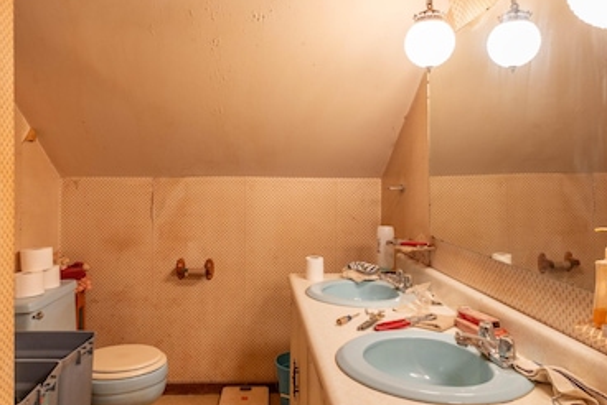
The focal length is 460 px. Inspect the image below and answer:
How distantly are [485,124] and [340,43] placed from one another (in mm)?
764

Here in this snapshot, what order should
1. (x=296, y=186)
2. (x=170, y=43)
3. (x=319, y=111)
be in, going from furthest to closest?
1. (x=296, y=186)
2. (x=319, y=111)
3. (x=170, y=43)

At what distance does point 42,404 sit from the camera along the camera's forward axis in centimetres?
156

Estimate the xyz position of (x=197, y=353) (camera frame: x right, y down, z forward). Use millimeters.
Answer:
(-682, 943, 2894)

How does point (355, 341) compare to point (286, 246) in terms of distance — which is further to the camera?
point (286, 246)

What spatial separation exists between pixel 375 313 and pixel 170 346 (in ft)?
5.60

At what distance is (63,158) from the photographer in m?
2.63

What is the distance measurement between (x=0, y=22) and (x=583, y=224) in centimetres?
154

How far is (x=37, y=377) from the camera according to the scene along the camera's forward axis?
5.42ft

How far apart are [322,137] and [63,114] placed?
143 centimetres

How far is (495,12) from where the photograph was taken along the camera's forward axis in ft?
5.25

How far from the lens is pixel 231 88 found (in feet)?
7.38

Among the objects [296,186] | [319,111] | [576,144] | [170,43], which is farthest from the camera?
[296,186]

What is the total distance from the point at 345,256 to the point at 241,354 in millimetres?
908

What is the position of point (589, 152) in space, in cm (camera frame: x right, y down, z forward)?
(71, -13, 119)

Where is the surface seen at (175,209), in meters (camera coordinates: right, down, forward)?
(-0.82, 0.04, 2.83)

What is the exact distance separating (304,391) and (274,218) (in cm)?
122

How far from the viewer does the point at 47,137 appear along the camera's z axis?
2486mm

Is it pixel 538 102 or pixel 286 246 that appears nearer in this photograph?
pixel 538 102

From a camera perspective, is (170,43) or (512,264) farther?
(170,43)

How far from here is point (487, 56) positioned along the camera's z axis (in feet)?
5.45

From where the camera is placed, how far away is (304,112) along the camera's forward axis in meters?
2.43

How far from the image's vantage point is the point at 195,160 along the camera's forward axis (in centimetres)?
270
